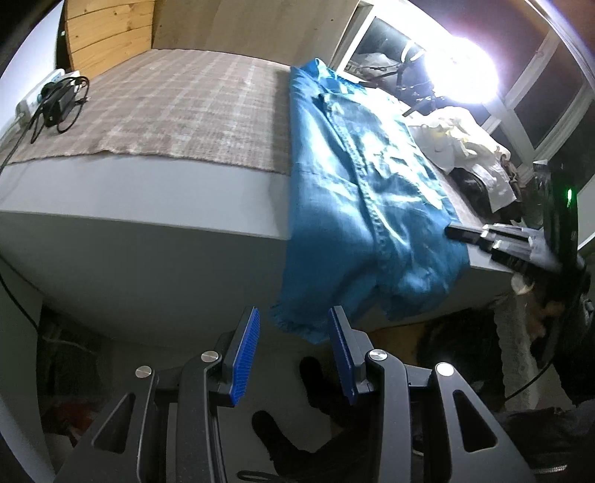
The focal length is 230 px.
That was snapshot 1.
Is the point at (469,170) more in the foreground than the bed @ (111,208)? no
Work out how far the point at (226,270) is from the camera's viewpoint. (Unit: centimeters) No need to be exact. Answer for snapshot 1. 20 cm
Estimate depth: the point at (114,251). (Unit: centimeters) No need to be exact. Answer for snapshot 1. 16 cm
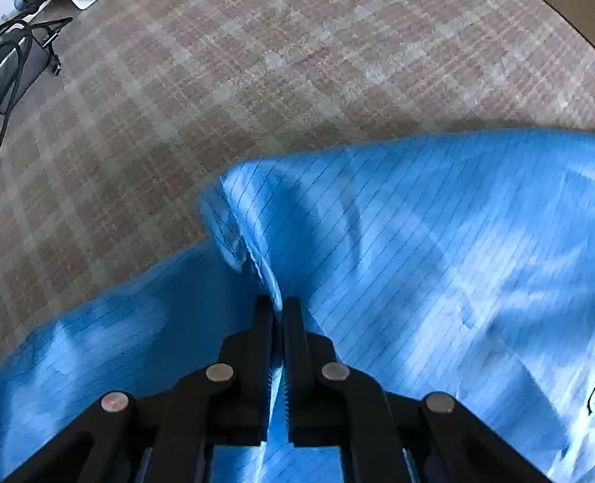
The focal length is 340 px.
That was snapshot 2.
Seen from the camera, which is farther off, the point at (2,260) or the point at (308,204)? the point at (2,260)
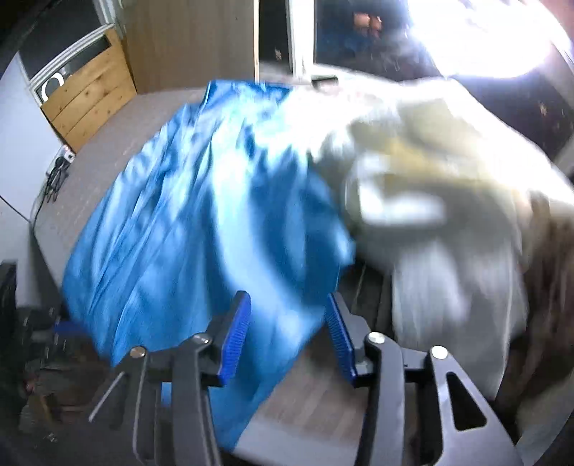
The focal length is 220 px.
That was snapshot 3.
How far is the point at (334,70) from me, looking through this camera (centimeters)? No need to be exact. 49 cm
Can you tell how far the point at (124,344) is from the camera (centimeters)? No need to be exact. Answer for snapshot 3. 21 cm
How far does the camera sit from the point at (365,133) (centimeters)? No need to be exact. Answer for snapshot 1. 31 cm
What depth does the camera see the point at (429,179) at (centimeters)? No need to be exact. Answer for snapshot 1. 33 cm
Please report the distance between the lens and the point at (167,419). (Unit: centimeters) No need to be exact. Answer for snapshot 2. 6 cm
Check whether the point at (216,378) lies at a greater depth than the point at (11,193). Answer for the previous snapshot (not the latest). no
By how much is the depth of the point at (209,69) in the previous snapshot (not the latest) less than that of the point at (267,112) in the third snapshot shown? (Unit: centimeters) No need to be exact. 19 cm
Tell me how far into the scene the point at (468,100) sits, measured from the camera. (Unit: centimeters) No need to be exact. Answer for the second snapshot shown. 20 cm
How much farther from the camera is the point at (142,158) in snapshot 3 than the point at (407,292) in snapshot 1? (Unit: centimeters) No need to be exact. 15 cm
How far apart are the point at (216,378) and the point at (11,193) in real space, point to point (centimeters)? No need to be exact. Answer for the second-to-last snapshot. 23 cm
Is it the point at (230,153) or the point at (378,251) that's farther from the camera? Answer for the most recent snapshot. the point at (230,153)
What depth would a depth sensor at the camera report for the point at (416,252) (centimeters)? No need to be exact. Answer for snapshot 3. 20 cm
